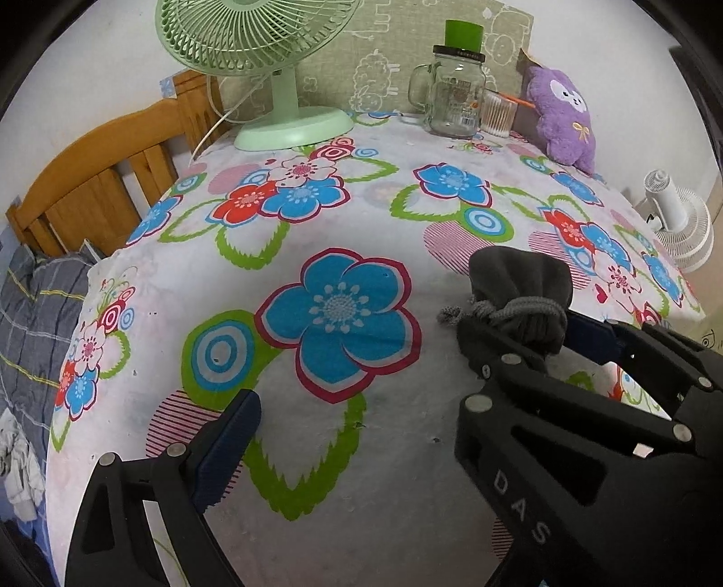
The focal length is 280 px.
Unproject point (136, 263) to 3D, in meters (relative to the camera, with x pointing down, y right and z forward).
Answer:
(-0.044, -0.190, 0.171)

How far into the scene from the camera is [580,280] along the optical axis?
6.43 inches

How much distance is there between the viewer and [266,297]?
0.150 m

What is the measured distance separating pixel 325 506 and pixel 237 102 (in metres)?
0.566

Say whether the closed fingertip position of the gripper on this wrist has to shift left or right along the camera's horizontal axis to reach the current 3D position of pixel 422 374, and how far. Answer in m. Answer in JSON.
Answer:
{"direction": "right", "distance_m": 0.027}

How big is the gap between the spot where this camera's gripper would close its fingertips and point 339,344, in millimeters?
24

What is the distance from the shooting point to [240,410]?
0.093 m

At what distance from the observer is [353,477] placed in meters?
0.098

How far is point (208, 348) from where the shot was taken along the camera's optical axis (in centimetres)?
13.0

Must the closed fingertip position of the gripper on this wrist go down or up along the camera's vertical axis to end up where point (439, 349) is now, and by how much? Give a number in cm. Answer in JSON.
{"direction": "up", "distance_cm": 1.9}

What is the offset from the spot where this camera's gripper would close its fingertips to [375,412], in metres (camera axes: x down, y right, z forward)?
(0.006, 0.005, -0.017)

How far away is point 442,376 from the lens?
0.123 m

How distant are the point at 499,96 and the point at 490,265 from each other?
41.0 centimetres

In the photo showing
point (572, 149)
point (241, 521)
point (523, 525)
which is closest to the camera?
point (523, 525)

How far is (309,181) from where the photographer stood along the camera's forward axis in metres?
0.228

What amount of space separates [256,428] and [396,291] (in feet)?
0.326

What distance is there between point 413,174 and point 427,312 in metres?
0.161

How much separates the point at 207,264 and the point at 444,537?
204mm

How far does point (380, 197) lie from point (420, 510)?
0.210 m

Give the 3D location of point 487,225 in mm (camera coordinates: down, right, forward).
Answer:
(-69, 95, 192)

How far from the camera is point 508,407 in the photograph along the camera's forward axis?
0.195ft

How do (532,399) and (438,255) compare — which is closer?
(532,399)

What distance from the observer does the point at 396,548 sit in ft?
0.261

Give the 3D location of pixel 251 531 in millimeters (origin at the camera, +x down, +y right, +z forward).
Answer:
(88, -46, 81)

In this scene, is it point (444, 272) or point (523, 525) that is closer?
point (523, 525)

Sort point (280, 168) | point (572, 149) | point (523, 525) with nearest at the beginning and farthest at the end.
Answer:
point (523, 525) < point (280, 168) < point (572, 149)

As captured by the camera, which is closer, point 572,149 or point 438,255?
point 438,255
